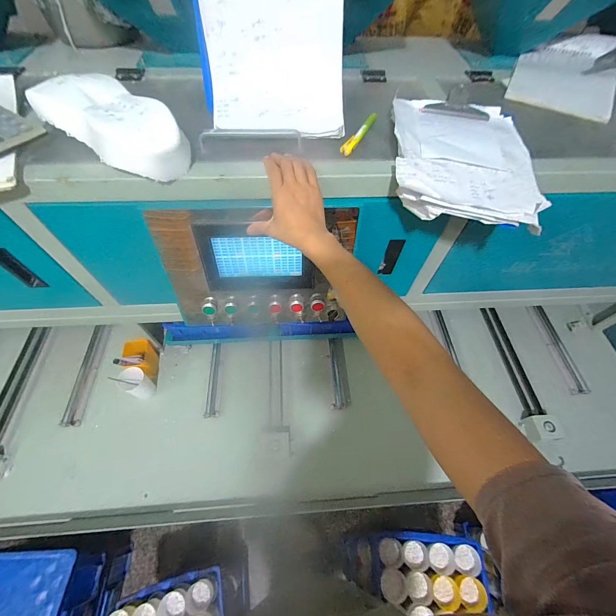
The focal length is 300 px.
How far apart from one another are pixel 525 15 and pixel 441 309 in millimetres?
715

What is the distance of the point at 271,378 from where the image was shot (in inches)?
33.49

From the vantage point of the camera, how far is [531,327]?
3.206ft

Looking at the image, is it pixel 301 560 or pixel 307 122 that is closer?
pixel 307 122

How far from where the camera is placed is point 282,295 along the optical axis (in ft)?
2.003

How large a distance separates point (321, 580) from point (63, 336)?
1.127 meters

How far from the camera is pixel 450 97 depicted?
52.5 cm

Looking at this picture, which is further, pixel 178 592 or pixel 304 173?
pixel 178 592

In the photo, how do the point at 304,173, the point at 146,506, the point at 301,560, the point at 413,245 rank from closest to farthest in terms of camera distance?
the point at 304,173, the point at 413,245, the point at 146,506, the point at 301,560

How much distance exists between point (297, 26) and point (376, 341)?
0.477m

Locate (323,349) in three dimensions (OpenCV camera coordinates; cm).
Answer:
(4.8, 13.0, 92.5)

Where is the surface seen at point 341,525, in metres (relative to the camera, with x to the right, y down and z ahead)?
(0.118, 0.770, 1.051)

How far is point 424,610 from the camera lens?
65.6 cm

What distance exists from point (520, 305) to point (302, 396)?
80.0cm

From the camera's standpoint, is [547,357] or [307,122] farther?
[547,357]

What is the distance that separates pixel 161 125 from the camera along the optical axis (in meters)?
0.390

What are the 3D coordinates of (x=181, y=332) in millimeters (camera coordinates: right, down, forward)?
(-346, 67, 813)

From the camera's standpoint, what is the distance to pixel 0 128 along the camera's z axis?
41.8 cm

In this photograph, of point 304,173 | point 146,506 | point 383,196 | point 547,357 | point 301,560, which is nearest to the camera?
point 304,173

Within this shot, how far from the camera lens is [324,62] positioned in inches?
18.18

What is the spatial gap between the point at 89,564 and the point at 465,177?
124.4 cm

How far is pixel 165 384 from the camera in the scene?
0.852 metres

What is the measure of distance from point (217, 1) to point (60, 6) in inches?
15.43
